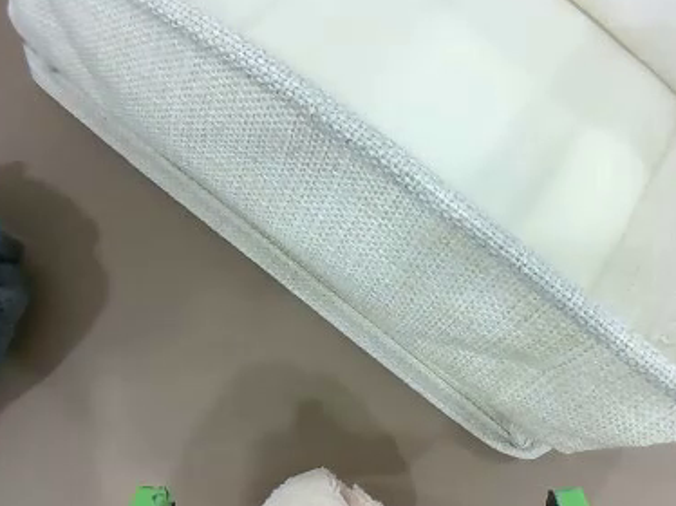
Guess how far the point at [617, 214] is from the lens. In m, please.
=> 0.274
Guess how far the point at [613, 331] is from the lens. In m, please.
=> 0.133
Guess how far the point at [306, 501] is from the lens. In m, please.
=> 0.197
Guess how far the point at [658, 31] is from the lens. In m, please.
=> 0.285
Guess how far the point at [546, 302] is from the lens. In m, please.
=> 0.142
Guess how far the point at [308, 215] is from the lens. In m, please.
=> 0.178
